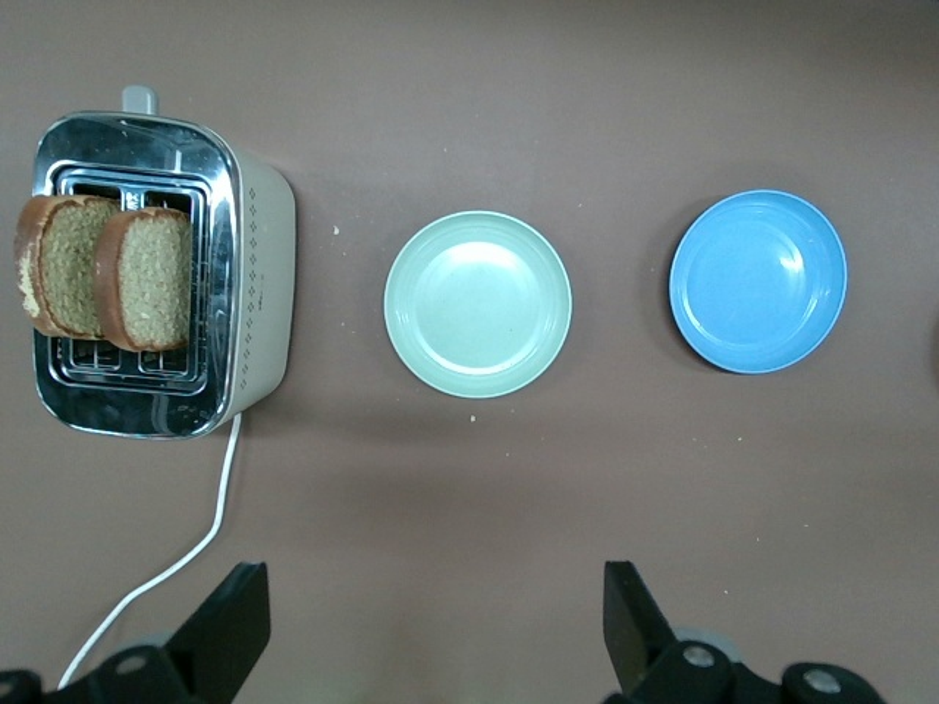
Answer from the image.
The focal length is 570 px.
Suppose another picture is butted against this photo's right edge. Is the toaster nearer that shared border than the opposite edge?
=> no
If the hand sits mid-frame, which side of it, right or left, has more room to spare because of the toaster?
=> right
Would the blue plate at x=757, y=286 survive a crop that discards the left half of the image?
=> yes
